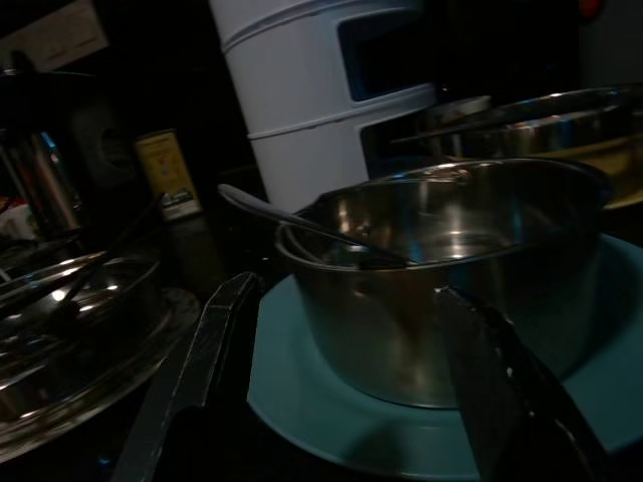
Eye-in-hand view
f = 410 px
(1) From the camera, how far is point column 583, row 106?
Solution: 30.7 centimeters
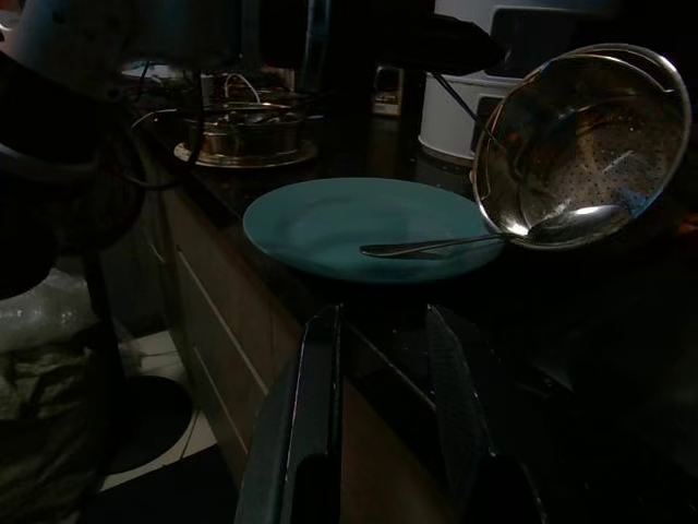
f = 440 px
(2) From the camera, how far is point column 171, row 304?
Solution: 112.7 centimeters
